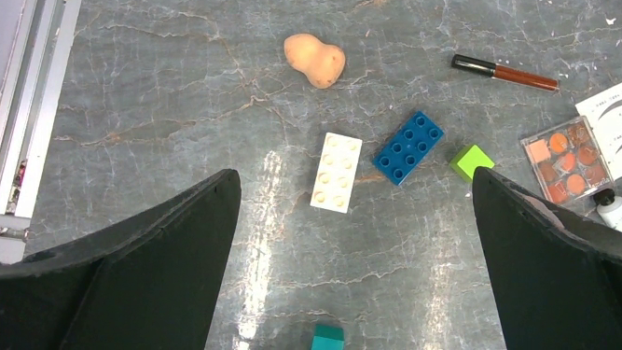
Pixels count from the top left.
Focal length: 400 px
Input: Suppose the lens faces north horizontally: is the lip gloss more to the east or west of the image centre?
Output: east
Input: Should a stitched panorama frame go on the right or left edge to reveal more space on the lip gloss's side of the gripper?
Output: right
